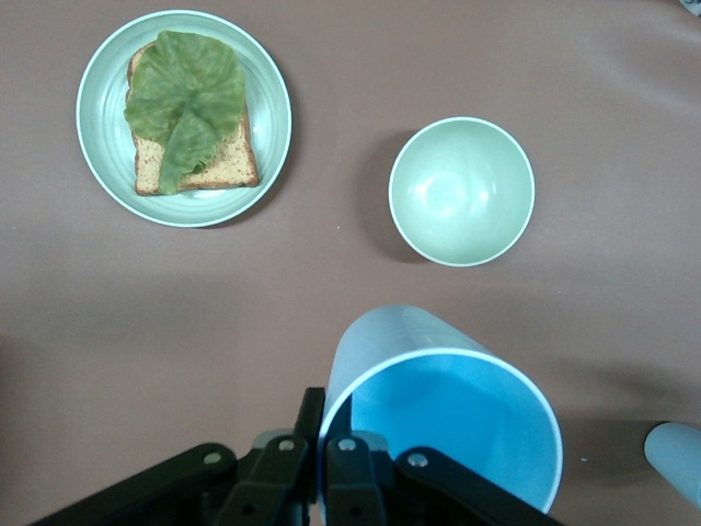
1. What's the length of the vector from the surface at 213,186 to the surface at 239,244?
~6.3 centimeters
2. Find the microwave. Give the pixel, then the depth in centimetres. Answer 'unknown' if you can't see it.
unknown
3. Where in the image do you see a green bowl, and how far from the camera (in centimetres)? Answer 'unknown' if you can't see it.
461,193, 42.9 centimeters
